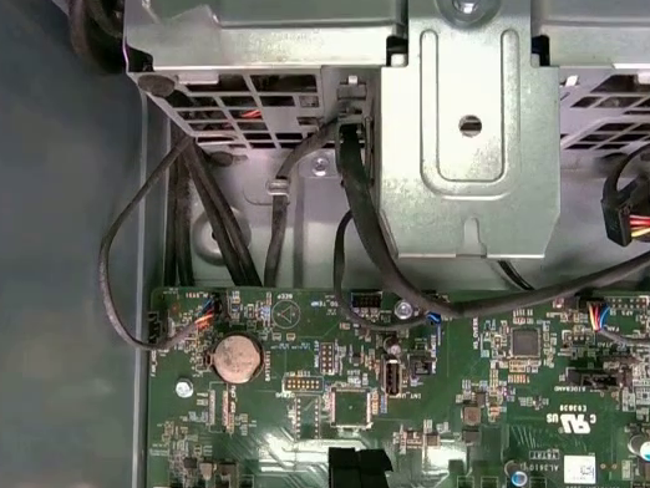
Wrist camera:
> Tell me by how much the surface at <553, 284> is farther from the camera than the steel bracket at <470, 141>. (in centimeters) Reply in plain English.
Relative to the camera, the surface at <553, 284> is deeper than the steel bracket at <470, 141> by 8.9 cm.
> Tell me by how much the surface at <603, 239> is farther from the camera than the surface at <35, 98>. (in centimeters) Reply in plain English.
Relative to the camera, the surface at <603, 239> is deeper than the surface at <35, 98> by 8.4 cm.
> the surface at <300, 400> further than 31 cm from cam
nope
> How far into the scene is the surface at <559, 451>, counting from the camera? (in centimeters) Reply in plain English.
From where the picture was taken, the surface at <559, 451> is about 20.4 cm away.
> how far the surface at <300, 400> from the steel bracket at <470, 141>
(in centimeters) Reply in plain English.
As the crow flies, the surface at <300, 400> to the steel bracket at <470, 141> is 13.1 cm.
